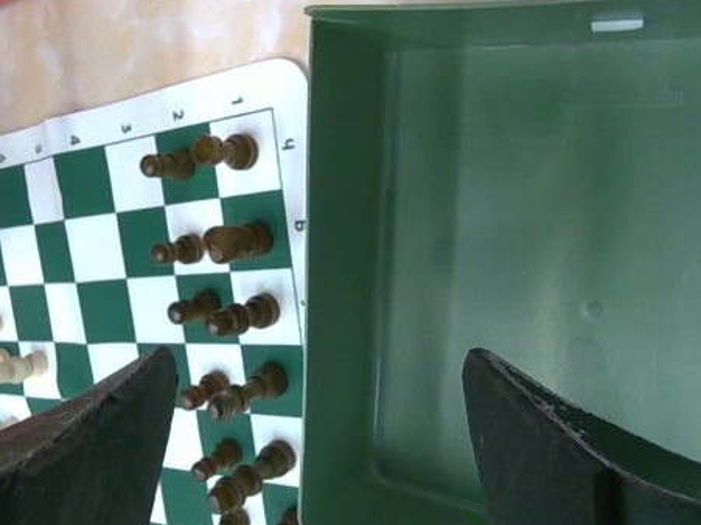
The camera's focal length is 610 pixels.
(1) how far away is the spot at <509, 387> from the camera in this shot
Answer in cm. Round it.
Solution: 12
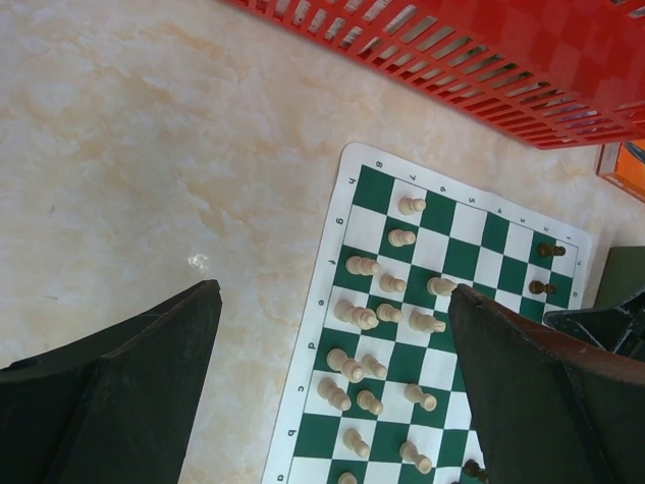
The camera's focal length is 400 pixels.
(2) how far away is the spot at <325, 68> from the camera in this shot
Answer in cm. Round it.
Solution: 35
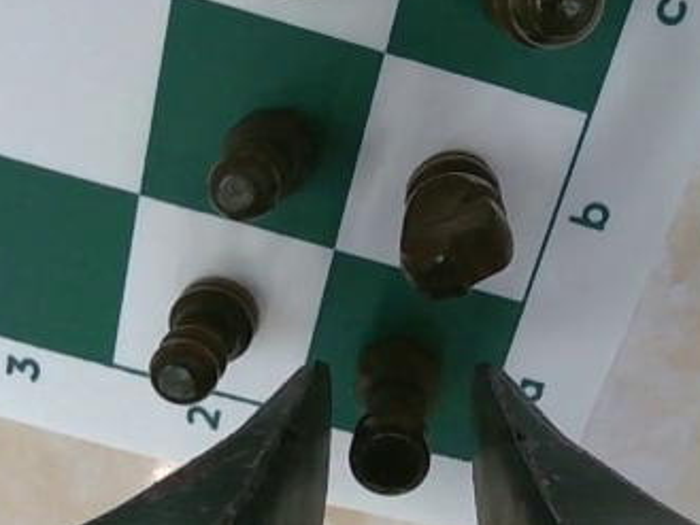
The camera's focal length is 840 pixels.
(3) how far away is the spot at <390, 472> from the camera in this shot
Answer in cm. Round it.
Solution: 14
